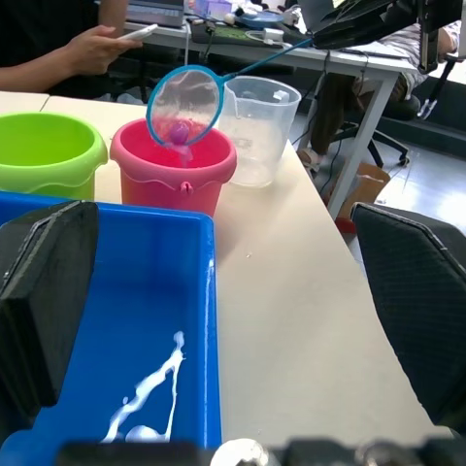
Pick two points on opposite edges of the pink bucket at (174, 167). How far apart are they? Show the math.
Actual size ≈ 10.5 cm
Edges: (110, 158), (232, 175)
Apparent size = √((232 − 110)² + (175 − 158)²) = 123 px
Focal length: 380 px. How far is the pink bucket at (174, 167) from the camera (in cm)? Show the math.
Depth = focal length × actual size ÷ apparent size = 380 × 10.5 ÷ 123 = 32.4 cm
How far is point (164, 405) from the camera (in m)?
0.234
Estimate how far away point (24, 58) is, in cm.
88.0
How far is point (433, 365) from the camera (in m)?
0.070
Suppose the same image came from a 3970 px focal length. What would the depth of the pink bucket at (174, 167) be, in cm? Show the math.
Depth = focal length × actual size ÷ apparent size = 3970 × 10.5 ÷ 123 = 338.9 cm
